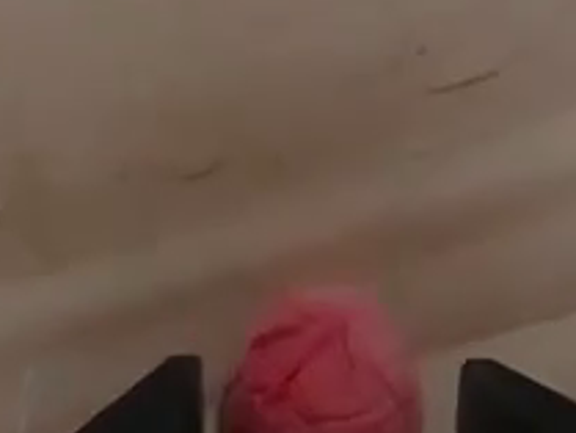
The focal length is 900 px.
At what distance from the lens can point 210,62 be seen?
11.9cm

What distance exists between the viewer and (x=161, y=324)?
0.121 meters

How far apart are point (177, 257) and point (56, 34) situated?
34mm

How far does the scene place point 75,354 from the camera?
12.1 cm

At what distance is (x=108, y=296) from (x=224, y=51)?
36 mm

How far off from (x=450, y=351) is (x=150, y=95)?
0.054m

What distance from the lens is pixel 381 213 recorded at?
0.398 feet

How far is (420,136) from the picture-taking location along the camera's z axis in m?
0.121

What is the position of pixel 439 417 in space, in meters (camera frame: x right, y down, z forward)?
(0.021, 0.028, 0.123)

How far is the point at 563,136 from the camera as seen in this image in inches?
4.79

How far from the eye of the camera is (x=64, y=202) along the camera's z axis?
0.391ft

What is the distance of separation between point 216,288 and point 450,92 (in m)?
0.041

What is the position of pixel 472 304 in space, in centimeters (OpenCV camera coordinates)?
(2.5, 1.2, 12.2)

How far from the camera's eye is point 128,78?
11.9cm

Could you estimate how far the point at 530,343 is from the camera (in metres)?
0.123

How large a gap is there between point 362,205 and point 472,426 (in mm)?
34

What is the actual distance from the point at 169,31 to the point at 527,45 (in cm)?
4.8

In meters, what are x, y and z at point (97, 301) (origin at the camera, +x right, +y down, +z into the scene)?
(-0.026, 0.012, 0.120)
